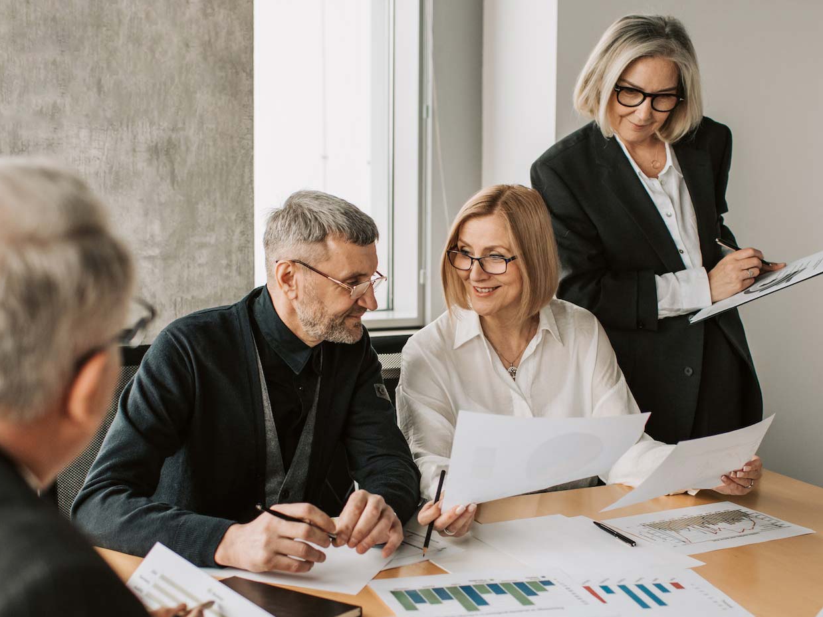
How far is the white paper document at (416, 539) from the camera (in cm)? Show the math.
Edges: (384, 567), (455, 541)
Physical span: about 12.5 cm
Span in the image = sqrt((455 - 384)^2 + (567 - 541)^2) = 76 px
Focal length: about 870 px
Distance = focal length * physical span / span in the image = 870 * 12.5 / 76 = 143.1 cm
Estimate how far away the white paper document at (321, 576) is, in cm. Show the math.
Edges: (203, 569), (374, 576)
Physical span: about 25.5 cm
Span in the image = sqrt((374 - 203)^2 + (576 - 569)^2) = 171 px
Distance = focal length * physical span / span in the image = 870 * 25.5 / 171 = 129.7 cm
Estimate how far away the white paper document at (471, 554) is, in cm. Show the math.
Edges: (429, 560), (518, 560)
Physical span: about 14.1 cm
Span in the image = 518 - 429 = 89 px
Distance = focal length * physical span / span in the image = 870 * 14.1 / 89 = 137.8 cm
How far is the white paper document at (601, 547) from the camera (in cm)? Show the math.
Edges: (485, 543), (691, 557)
Physical span: about 33.9 cm
Span in the image = sqrt((691 - 485)^2 + (557 - 543)^2) = 206 px
Distance = focal length * physical span / span in the image = 870 * 33.9 / 206 = 143.2 cm
